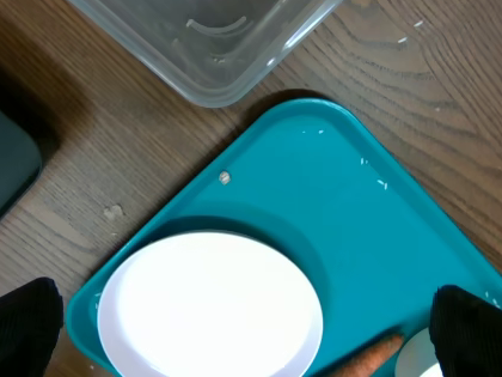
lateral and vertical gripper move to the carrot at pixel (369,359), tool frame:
4.3 inches to the right / 9.3 inches down.
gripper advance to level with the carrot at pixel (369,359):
6.3 inches.
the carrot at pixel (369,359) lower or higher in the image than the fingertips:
Lower.
